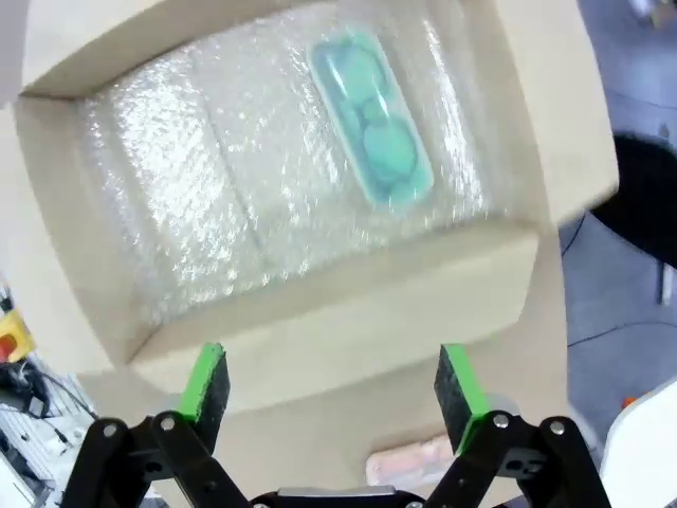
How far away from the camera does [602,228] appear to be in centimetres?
125.6

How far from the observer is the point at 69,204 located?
0.860ft

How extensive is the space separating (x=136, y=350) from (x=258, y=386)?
116mm

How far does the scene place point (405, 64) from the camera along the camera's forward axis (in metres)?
0.296

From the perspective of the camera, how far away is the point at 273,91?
12.02 inches

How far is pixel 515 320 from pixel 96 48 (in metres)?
0.442

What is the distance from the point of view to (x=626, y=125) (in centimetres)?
113.0

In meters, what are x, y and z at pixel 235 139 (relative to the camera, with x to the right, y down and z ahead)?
(-0.091, -0.107, 0.315)

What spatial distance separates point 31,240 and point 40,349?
0.124m

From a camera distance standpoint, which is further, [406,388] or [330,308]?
[406,388]

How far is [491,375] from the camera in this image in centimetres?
40.6

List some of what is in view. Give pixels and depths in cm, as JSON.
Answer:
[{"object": "mint-green case", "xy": [373, 118], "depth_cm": 29.3}, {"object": "pink case", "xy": [418, 465], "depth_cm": 44.2}]

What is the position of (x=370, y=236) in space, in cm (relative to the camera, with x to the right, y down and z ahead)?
(2.8, -2.2, 34.1)

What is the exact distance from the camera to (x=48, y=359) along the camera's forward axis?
0.961 feet

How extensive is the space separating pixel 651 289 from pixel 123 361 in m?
1.948

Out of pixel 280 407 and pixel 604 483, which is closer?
pixel 280 407

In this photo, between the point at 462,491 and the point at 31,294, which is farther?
the point at 31,294

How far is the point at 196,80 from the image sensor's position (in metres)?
0.298
